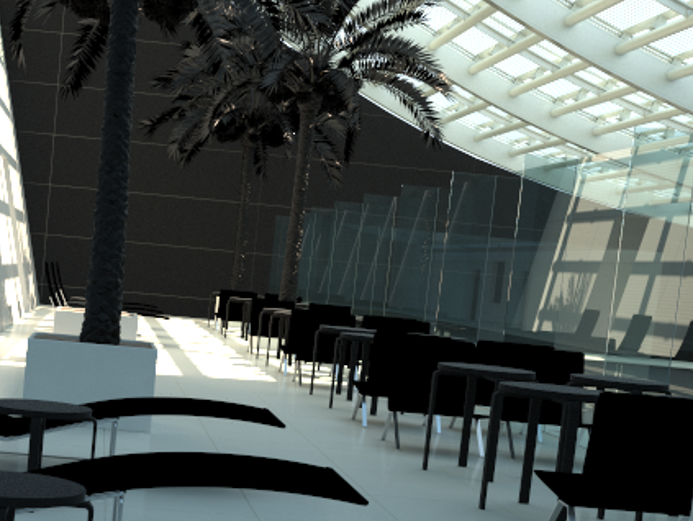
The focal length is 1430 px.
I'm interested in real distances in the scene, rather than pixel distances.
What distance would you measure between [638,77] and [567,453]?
16961mm

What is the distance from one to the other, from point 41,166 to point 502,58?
12.8 metres

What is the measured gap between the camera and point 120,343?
37.9ft

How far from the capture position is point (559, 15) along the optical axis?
958 inches

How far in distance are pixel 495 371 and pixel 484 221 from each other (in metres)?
7.09

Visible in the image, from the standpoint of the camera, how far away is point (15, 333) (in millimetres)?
22044

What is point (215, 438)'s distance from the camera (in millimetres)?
10931

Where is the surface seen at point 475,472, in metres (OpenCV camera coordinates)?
(0.94, 1.55, 10.50)

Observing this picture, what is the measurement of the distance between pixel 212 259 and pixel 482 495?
90.8 ft

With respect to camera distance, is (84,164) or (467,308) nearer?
(467,308)

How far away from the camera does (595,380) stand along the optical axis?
33.9 ft

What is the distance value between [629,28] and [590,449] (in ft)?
59.1

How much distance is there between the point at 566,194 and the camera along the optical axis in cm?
1427

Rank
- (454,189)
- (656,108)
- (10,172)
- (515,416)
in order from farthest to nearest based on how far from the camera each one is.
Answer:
1. (10,172)
2. (656,108)
3. (454,189)
4. (515,416)

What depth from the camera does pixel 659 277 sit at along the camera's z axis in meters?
11.4

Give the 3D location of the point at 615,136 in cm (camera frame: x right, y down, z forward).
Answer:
(543, -246, 3087)

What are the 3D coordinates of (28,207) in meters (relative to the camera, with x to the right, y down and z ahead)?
(-7.89, -1.35, 35.29)

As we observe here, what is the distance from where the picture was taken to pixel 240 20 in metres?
23.5

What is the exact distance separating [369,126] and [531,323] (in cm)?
2288

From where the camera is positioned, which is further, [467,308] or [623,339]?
[467,308]

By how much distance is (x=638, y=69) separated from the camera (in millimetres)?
24554

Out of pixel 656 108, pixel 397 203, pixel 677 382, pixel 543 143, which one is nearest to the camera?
pixel 677 382

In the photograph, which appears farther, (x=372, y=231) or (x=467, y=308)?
(x=372, y=231)
